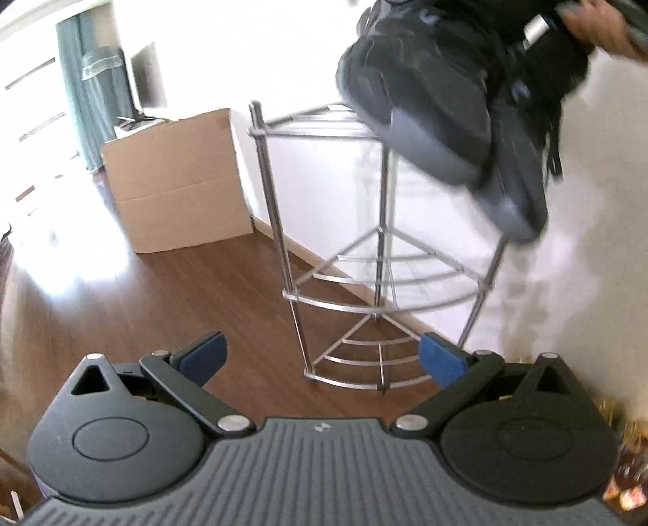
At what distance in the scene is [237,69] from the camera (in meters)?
1.071

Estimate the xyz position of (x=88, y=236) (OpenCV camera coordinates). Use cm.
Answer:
(-192.8, -23.6, 188.8)

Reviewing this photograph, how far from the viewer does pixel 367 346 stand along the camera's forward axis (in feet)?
3.590

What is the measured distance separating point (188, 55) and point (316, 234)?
1.301 meters

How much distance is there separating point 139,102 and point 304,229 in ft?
9.147

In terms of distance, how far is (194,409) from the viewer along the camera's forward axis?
0.065 metres

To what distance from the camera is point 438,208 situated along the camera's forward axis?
751 millimetres

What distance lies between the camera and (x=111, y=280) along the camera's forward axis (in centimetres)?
148.8

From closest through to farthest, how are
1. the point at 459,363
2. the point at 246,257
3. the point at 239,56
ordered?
the point at 459,363
the point at 239,56
the point at 246,257

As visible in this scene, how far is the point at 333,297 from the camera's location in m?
1.317

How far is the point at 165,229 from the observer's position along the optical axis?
1.590m

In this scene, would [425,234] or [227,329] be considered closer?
[425,234]

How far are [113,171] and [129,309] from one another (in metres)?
0.778

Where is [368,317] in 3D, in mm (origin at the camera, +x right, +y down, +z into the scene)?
(163, 205, 1193)

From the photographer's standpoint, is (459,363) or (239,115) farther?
(239,115)

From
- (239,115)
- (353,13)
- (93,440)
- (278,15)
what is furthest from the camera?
(239,115)

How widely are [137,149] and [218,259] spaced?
0.767 metres

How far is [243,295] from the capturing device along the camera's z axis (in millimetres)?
1354

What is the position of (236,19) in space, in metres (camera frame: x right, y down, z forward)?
(-0.367, -0.996, 0.882)

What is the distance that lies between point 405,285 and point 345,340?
0.297m

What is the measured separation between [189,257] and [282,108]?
993 mm

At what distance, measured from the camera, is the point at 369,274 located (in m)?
1.175

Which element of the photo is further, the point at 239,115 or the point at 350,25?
the point at 239,115
